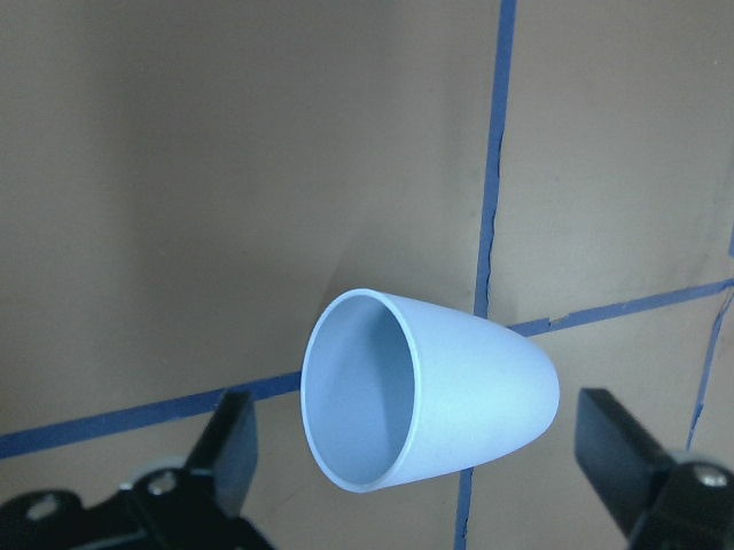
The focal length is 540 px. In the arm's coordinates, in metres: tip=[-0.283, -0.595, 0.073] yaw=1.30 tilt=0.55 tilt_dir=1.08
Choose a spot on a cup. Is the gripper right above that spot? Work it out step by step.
Cup: at (460, 401)
Where the gripper would land: (321, 326)
Offset right in the picture ≈ 0.024 m
Offset up in the picture ≈ -0.012 m
Picture right, in the arm's axes = (cos(yaw), sin(yaw)) = (cos(1.30), sin(1.30)) = (0.267, 0.964)
Picture up, in the arm's axes = (-sin(yaw), cos(yaw)) = (-0.964, 0.267)
Move = offset right × picture right + offset up × picture up = 0.024 × (0.267, 0.964) + (-0.012) × (-0.964, 0.267) = (0.018, 0.020) m
Goal = tip + move = (-0.283, -0.595) + (0.018, 0.020) = (-0.265, -0.575) m
Length of the move = √(0.018² + 0.020²) = 0.027 m
Lined up (within 0.02 m)? 0.027 ≥ 0.02, so no
